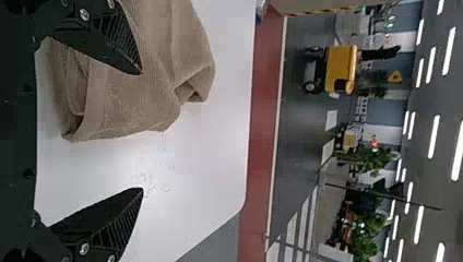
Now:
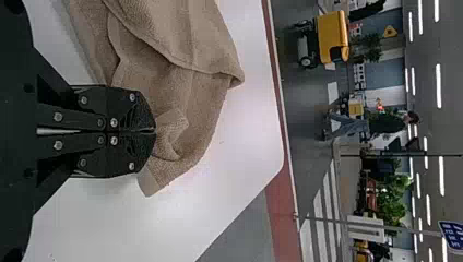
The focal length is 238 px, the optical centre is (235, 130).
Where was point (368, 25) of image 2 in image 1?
[380, 62]
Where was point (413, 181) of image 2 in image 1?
[391, 223]
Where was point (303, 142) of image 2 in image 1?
[290, 163]
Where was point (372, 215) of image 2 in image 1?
[344, 248]
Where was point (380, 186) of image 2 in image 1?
[358, 220]
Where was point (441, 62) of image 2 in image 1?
[441, 114]
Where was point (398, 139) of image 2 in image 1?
[383, 180]
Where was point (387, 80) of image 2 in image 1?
[387, 118]
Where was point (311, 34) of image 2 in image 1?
[321, 62]
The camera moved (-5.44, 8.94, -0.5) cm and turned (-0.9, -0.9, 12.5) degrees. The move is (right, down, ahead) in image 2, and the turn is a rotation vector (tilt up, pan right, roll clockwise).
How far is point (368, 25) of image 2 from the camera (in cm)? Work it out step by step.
Match in image 1: (380, 62)
Lens distortion: small
Without the rotation = (380, 62) rotated by (0.9, 0.9, -12.5) degrees = (367, 27)
Disparity in y = 27 - 25 = 2 px, too small to triangulate
Estimated depth ~ 1192.4 cm
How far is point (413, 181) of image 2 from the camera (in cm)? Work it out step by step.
Match in image 1: (391, 223)
Lens distortion: small
Without the rotation = (391, 223) rotated by (0.9, 0.9, -12.5) degrees = (412, 183)
Disparity in y = 183 - 181 = 2 px, too small to triangulate
Estimated depth ~ 1130.7 cm
